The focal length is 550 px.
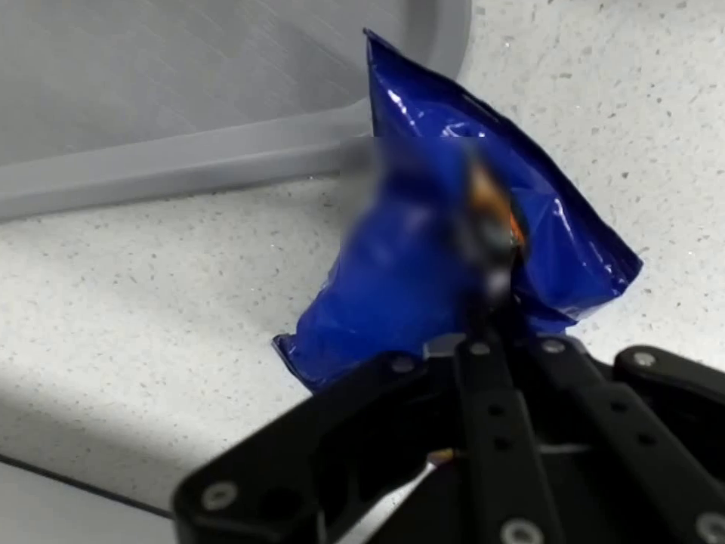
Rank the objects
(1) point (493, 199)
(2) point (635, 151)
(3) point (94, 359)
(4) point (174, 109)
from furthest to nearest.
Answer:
(3) point (94, 359) > (4) point (174, 109) > (2) point (635, 151) > (1) point (493, 199)

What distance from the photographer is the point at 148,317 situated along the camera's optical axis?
29.1cm

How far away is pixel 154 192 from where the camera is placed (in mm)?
233

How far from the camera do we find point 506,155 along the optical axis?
5.52 inches

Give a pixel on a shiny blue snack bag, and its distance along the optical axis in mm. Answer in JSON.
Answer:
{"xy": [387, 280], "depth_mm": 157}

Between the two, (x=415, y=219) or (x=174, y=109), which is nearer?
(x=415, y=219)

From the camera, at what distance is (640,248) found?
22.7 centimetres

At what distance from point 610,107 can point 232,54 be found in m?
0.145

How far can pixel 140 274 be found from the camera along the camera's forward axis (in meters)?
0.278

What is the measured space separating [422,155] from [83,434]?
306 millimetres

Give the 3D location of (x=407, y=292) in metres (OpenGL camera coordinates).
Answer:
(0.013, -0.006, -0.155)

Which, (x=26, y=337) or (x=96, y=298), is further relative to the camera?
(x=26, y=337)

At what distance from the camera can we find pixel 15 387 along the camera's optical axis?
0.334 metres

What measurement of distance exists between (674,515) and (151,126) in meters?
0.228

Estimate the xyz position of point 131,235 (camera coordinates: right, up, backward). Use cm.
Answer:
(-11.0, 1.8, -26.7)

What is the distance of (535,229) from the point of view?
0.144 metres

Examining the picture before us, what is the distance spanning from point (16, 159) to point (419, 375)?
0.750 feet

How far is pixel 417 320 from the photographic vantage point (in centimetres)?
15.7
